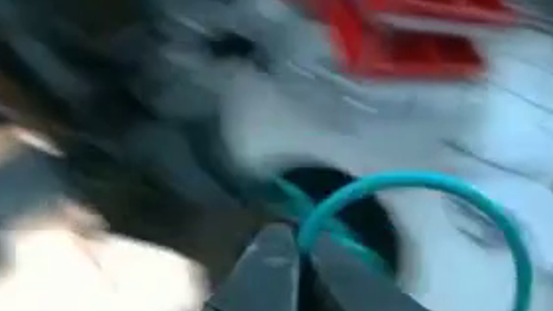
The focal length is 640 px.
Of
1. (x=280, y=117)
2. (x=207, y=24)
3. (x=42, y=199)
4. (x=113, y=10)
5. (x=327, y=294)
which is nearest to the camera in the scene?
(x=327, y=294)

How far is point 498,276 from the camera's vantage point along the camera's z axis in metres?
2.370

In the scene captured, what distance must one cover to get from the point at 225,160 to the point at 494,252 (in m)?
2.484

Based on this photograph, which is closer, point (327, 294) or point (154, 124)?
point (327, 294)

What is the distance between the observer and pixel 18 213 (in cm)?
18.8

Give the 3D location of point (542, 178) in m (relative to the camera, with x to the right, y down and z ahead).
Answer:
(1.416, 0.120, 3.489)

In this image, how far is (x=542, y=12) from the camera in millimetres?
3968

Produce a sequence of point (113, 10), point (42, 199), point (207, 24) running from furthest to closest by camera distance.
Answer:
1. point (207, 24)
2. point (113, 10)
3. point (42, 199)

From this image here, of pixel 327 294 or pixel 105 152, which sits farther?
pixel 105 152

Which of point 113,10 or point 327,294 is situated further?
point 113,10

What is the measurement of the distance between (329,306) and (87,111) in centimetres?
16.4

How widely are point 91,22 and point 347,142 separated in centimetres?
290.3

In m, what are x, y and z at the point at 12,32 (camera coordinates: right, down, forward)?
(-0.097, -0.045, 0.228)

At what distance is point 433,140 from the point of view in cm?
347.3

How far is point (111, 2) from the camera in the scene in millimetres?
217

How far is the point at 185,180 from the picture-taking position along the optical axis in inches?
9.13

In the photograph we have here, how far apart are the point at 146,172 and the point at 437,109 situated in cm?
399.7

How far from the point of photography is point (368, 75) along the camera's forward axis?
127.22 inches

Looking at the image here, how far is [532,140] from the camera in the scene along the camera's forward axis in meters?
3.999

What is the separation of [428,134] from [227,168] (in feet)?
11.206

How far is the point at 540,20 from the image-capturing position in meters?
3.986

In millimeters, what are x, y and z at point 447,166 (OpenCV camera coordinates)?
(839, 53, 3198)

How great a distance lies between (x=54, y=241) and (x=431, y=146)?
9.984 feet
